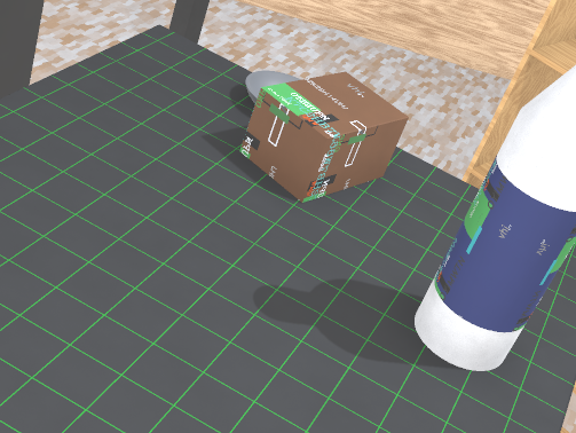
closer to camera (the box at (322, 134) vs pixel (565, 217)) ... Pixel (565, 217)
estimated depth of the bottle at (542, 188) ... 62.8 centimetres
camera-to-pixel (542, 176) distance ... 62.5 centimetres
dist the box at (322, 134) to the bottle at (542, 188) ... 22.2 centimetres
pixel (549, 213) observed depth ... 63.5 centimetres
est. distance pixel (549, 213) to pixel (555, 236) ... 2.0 centimetres
